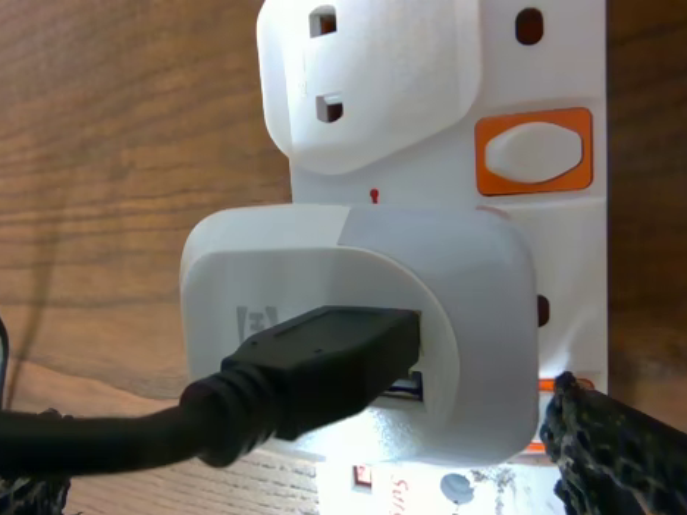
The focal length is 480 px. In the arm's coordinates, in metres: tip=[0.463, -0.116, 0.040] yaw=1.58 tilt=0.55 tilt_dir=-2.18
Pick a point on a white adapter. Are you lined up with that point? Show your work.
White adapter: at (281, 261)
Going straight down, the gripper lands at: (289, 436)
Gap right in the image ≈ 0.003 m
Gap up in the image ≈ 0.036 m
Image right, in the arm's axes = (cos(yaw), sin(yaw)) = (cos(1.58), sin(1.58)) = (-0.009, 1.000)
Image up, in the arm's axes = (-sin(yaw), cos(yaw)) = (-1.000, -0.009)
Move = gap right × image right + gap up × image up = 0.003 × (-0.009, 1.000) + 0.036 × (-1.000, -0.009) = (-0.036, 0.003) m
Target = tip + move = (0.463, -0.116) + (-0.036, 0.003) = (0.427, -0.113) m
Length of the move = √((-0.036)² + 0.003²) = 0.036 m
Lined up (within 0.02 m)? 0.036 ≥ 0.02, so no
